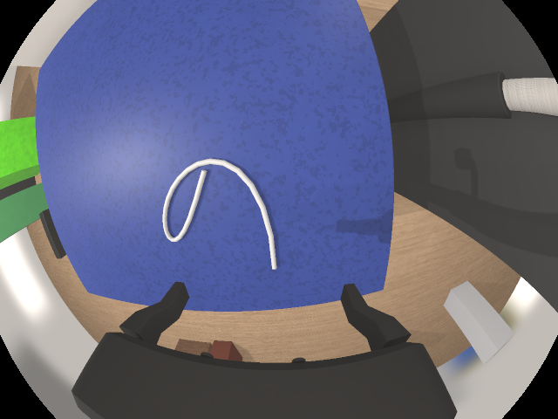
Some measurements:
Distance of point x=397, y=187 from the lens (cm)? Answer in JSON.
=> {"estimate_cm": 65.4}
closest to cam between point x=131, y=271 and point x=177, y=209? Answer in JSON.
=> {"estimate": "point x=177, y=209"}
What's the distance from my viewpoint to point x=438, y=279 (cm)? Answer in JSON.
=> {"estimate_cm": 106.9}
How big is the depth gap between point x=222, y=275 and point x=355, y=209 (cm)? Answer in JSON.
=> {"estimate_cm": 3.6}
Say the depth of point x=194, y=113. Use cm. Answer in JSON.
=> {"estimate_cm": 17.2}
Estimate the true distance between point x=222, y=275 and point x=194, y=113. Use cm. Answer in JSON.
=> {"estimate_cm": 20.5}
